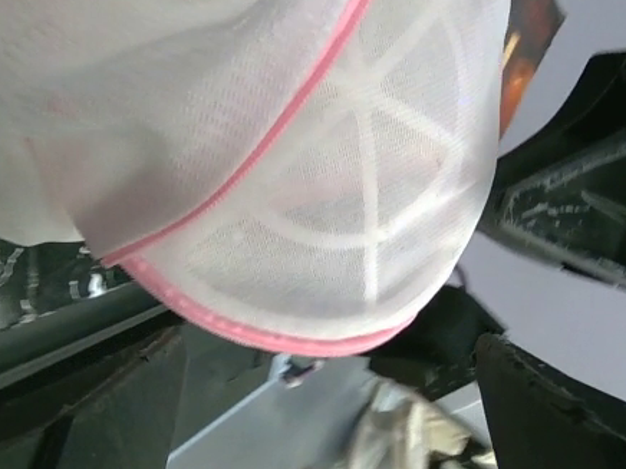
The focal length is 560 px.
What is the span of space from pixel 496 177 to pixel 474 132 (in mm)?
39

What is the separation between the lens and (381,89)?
16.0cm

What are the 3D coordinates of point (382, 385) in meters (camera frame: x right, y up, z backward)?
(0.110, -0.238, -0.867)

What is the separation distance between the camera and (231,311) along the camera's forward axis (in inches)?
6.15

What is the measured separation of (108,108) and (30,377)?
0.195 meters

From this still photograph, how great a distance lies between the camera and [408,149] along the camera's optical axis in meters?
0.167

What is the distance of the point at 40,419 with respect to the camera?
84 millimetres

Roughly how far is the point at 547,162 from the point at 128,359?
0.176 metres

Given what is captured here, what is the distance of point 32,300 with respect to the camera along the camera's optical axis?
0.778 feet

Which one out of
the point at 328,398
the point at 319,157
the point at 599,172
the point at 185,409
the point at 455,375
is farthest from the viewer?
the point at 328,398

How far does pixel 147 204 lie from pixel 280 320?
61mm

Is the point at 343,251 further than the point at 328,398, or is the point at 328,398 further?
the point at 328,398

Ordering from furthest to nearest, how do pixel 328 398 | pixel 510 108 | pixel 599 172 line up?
pixel 328 398
pixel 510 108
pixel 599 172

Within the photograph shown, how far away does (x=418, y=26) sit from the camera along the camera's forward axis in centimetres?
16.3

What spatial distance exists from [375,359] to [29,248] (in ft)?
0.959

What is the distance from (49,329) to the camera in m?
0.253

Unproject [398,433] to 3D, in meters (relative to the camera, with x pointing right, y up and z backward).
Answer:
(0.133, -0.311, -0.848)

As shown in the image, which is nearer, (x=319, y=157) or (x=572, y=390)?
(x=572, y=390)

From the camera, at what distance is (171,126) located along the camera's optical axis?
0.109 m

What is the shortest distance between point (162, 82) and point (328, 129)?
0.057 m

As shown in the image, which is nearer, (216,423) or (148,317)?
(148,317)

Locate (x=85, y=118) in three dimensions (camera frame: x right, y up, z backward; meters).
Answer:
(-0.045, 0.023, -0.115)

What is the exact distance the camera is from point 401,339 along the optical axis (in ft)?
1.408
